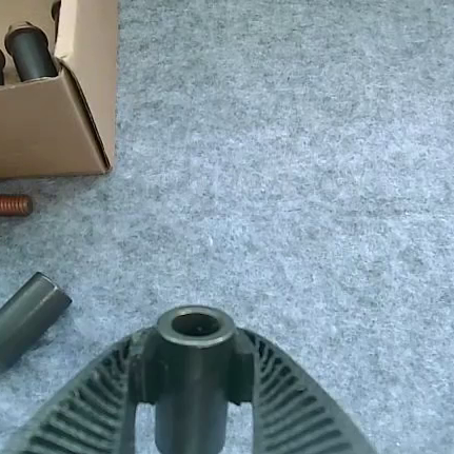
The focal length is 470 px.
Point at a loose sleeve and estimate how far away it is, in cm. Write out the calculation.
Pixel: (22, 317)
Edge pixels: (5, 304), (39, 338)
Span in pixels = sqrt((39 - 5)^2 + (338 - 304)^2) = 48 px
Actual span: about 1.8 cm
Depth = focal length * actual span / span in pixels = 470 * 1.8 / 48 = 17.6 cm
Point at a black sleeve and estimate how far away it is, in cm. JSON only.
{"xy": [189, 390], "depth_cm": 11.0}
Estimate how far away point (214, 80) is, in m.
0.234
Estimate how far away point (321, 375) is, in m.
0.182
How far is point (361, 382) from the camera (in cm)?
18.1
